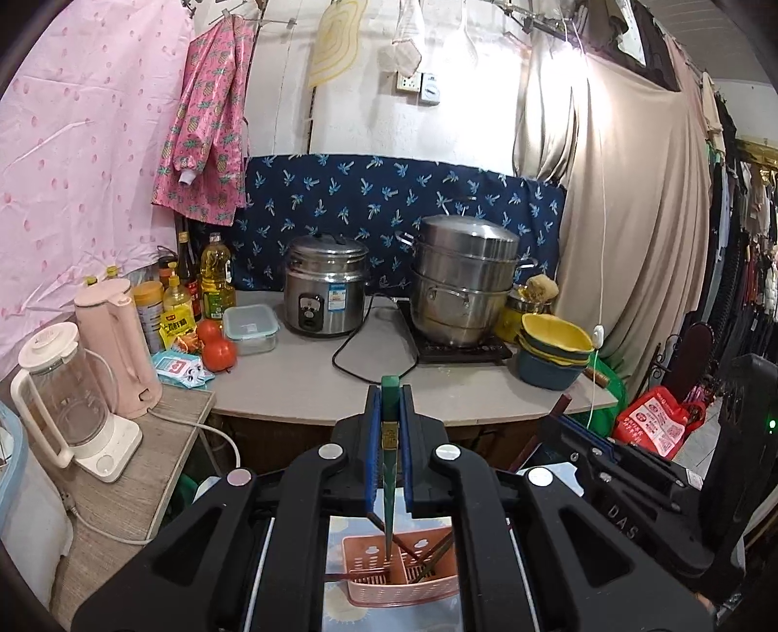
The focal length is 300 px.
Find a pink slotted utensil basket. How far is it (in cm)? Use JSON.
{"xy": [357, 558], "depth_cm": 27.0}
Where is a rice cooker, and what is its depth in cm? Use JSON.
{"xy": [326, 287], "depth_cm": 76.0}
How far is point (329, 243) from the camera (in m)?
0.790
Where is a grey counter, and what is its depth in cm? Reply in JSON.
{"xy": [311, 389], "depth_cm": 63.3}
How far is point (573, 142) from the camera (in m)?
0.836
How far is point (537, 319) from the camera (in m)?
0.804
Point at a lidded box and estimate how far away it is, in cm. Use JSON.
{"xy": [250, 328], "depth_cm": 71.1}
